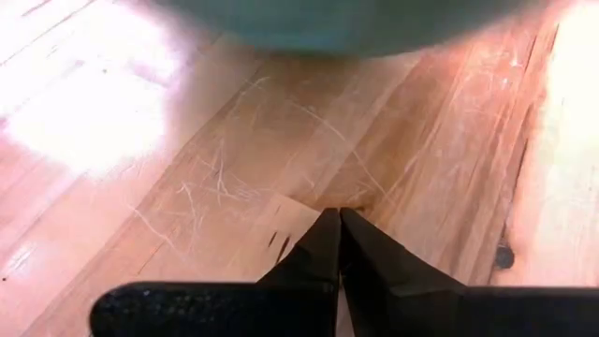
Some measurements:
> does the camera sit more than 200 mm from the spot at x=534, y=271
Return a boolean.
false
> For this image, determine the depth of the spot at x=194, y=269. Report lengths in millimetres.
Approximately 111 mm.
> Distance between the spot at x=194, y=269 and the spot at x=534, y=271 please
Report lengths in millimetres.
They're about 119 mm apart.
> Depth reading at the spot at x=15, y=148 (millimetres)?
Its depth is about 154 mm.
> Please estimate how far the spot at x=15, y=148 lies from the spot at x=337, y=149. Report lengths in millimetres.
Looks like 165 mm.
> I'd like the distance from the camera to the spot at x=442, y=263. Report lengths in millimetres.
Maybe 106 mm.
